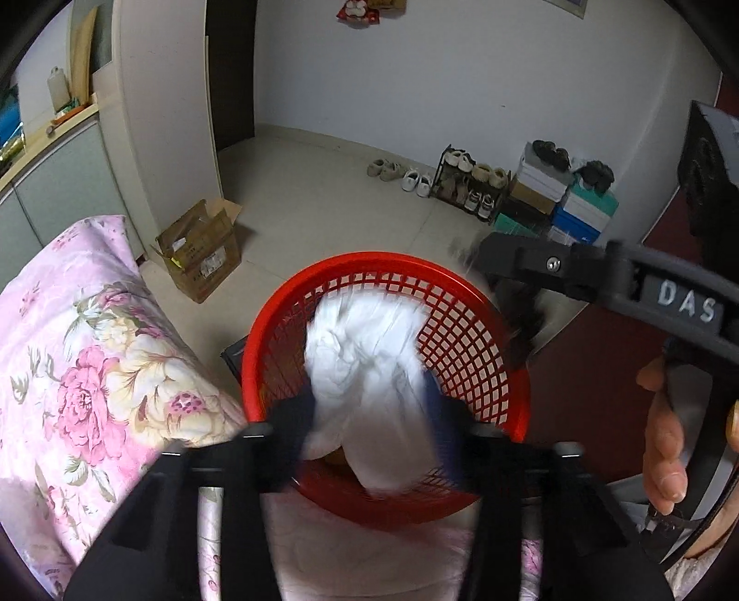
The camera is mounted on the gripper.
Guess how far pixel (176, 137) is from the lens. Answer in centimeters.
62.7 cm.
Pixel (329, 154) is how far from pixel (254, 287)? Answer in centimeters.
I get 119.6 cm.
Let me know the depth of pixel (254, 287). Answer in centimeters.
Maybe 100.7 cm.
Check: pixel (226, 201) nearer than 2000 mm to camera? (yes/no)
yes
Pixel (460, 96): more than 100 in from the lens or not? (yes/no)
no
